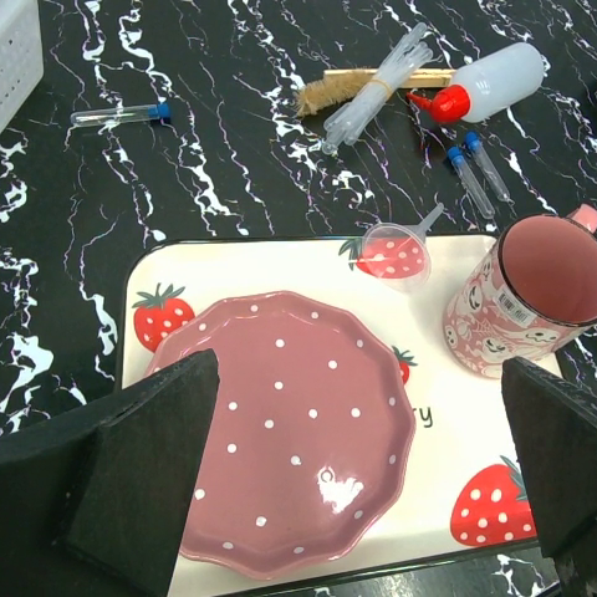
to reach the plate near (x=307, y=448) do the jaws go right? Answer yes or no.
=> No.
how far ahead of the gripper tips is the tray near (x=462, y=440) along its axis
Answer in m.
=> About 0.081 m.
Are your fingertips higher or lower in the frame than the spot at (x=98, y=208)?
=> Lower.
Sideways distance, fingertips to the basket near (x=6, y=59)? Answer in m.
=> Left by 0.291 m.
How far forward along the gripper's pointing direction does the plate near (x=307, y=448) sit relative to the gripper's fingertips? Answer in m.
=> About 0.062 m.
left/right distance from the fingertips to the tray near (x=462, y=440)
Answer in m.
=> Right by 0.074 m.
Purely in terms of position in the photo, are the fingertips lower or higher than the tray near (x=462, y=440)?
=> Higher.
